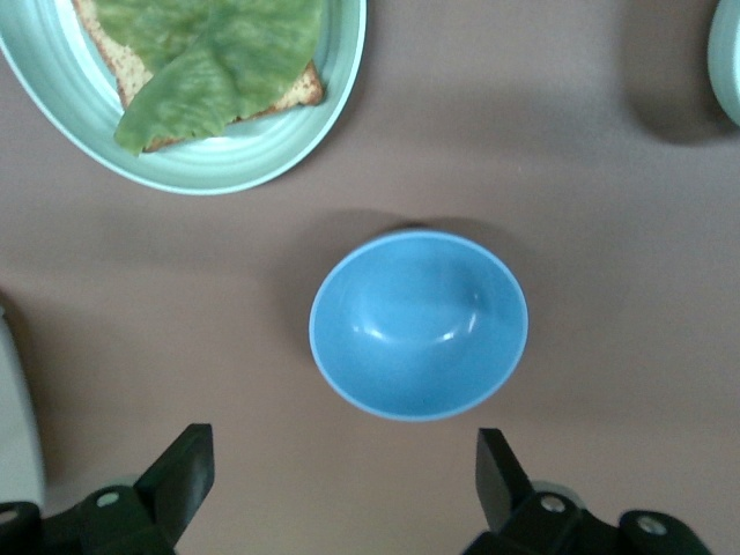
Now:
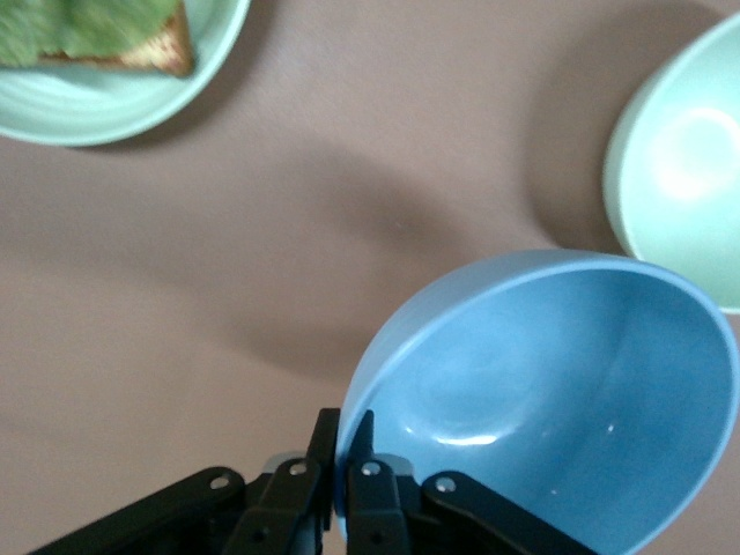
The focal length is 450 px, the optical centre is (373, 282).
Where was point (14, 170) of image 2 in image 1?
[205, 219]
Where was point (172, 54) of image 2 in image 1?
[312, 88]
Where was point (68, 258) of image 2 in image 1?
[259, 274]
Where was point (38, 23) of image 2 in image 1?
[219, 102]
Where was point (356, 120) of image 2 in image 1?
[464, 90]
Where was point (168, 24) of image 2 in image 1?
[307, 67]
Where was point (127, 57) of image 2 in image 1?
[280, 103]
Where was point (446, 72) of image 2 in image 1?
[534, 20]
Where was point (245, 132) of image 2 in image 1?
[373, 130]
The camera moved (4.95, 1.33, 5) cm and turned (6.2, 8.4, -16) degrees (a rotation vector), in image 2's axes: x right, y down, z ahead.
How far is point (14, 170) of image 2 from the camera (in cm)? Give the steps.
Same point in image 1: (205, 219)
Lens distortion: small
Corrected for the turn = (205, 219) rotated by (-6.2, -8.4, 16) degrees = (148, 210)
Parallax in x = 148 - 14 = 134 px
Pixels from centre = 148 - 373 = -225 px
Depth = (focal length * move right - pixels from centre * move ahead) / parallax = (450 * 4.95 - (-225) * 5) / 134 = (2227.5 - (-1125)) / 134 = 3352.5 / 134 = 25.0 cm
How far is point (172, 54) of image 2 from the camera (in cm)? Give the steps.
Same point in image 1: (312, 88)
Lens distortion: small
Corrected for the turn = (312, 88) rotated by (-6.2, -8.4, 16) degrees = (297, 121)
Parallax in x = 297 - 172 = 125 px
Pixels from centre = 297 - 373 = -76 px
Depth = (focal length * move right - pixels from centre * move ahead) / parallax = (450 * 4.95 - (-76) * 5) / 125 = (2227.5 - (-380)) / 125 = 2607.5 / 125 = 20.9 cm
